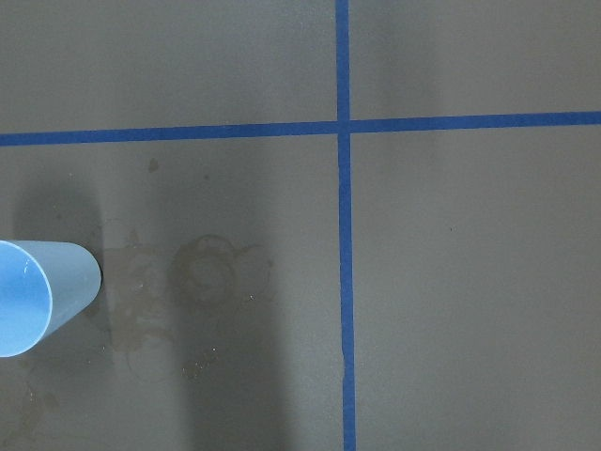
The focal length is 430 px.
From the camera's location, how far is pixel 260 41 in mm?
340

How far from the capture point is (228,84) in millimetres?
344

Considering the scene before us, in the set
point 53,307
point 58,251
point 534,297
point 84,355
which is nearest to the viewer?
point 53,307

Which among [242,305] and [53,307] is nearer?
[53,307]

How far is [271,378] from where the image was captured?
35.7cm

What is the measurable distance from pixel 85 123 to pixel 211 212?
126mm

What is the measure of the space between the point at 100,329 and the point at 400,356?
0.25 metres

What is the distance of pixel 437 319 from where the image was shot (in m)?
0.35

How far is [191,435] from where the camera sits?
364mm

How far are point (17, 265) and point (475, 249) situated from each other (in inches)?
14.01

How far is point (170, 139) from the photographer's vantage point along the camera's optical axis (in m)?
0.35

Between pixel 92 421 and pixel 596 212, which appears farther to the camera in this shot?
pixel 92 421

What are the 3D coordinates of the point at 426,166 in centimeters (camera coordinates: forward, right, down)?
(33.9, 9.9, -4.5)

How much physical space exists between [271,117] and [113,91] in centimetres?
13.1

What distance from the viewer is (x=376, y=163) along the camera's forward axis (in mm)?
341

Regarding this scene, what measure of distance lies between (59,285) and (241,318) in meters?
0.14

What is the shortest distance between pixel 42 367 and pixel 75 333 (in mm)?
43

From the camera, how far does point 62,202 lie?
0.36 metres

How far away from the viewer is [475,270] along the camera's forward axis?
34.2 centimetres

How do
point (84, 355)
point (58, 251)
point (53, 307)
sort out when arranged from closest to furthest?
point (53, 307) < point (58, 251) < point (84, 355)

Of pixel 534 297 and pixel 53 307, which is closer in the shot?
pixel 53 307

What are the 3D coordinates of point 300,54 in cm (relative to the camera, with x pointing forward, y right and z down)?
(33.9, 0.0, -13.2)

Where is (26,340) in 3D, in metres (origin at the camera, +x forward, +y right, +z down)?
(0.299, -0.190, 0.081)
